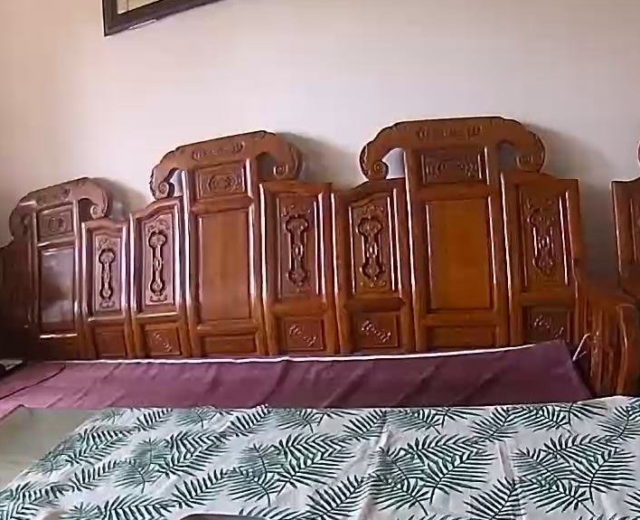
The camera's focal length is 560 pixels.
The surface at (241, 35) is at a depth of 1.67 meters.
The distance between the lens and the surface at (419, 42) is 1.54 meters.
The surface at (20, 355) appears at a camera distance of 1.93 meters.
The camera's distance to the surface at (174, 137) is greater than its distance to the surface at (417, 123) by 0.24 meters.
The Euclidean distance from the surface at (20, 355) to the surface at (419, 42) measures 1.78 meters.
